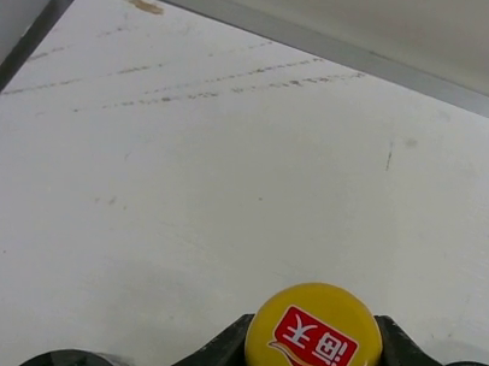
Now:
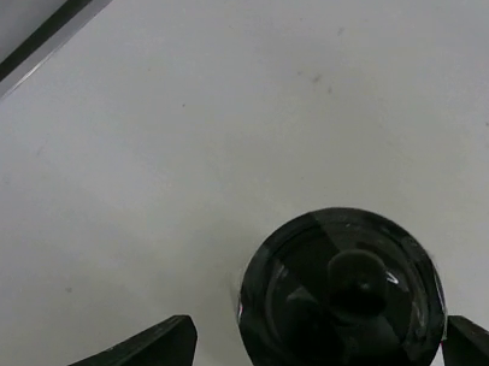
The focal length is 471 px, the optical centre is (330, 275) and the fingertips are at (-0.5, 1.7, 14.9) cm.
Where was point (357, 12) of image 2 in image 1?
[137, 137]
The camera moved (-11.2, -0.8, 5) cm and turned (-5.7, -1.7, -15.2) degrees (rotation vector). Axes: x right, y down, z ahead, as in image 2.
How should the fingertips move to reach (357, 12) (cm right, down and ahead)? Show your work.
In image 1: (137, 137)
Lens distortion: small
Without the rotation = (137, 137) rotated by (5.7, 1.7, 15.2) degrees = (196, 41)
Disparity in x = 196 - 357 = -161 px
Pixels from centre = 196 - 330 = -134 px
Depth = (focal length * move right - pixels from centre * move ahead) / disparity = (471 * (-11.2) - (-134) * 5) / (-161) = (-5275.2 - (-670)) / (-161) = -4605.2 / (-161) = 28.6 cm
Right of the camera = (x - centre x) * depth / focal length = (357 - 330) * 28.6 / 471 = 1.6 cm
Down from the camera = (y - centre y) * depth / focal length = (12 - 275) * 28.6 / 471 = -16.0 cm
Offset = (right, down, depth) - fingertips = (1.6, -16.0, 28.6) - (-0.5, 1.7, 14.9) = (2.1, -17.7, 13.7) cm
Would closing now pinch that exact spot? no
